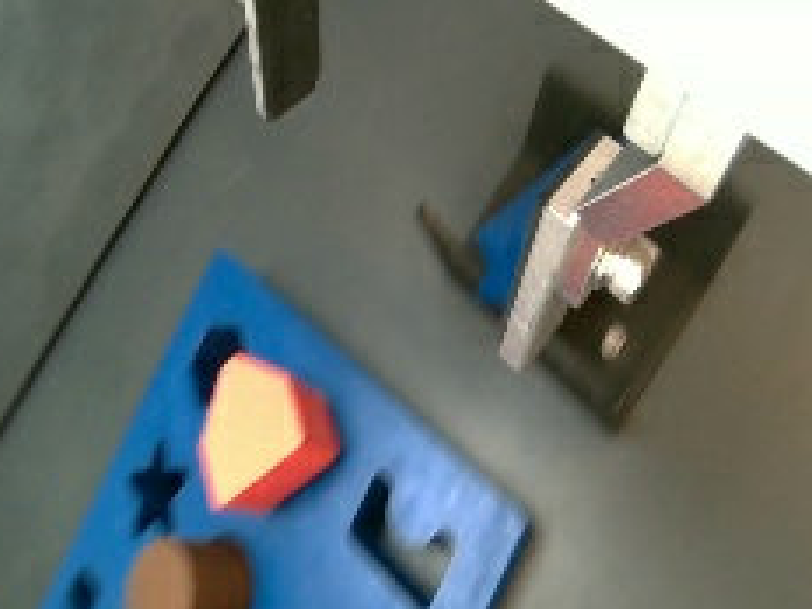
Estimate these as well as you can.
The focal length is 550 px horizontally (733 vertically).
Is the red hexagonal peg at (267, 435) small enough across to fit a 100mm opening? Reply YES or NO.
YES
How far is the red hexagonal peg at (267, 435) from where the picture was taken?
approx. 26.1cm
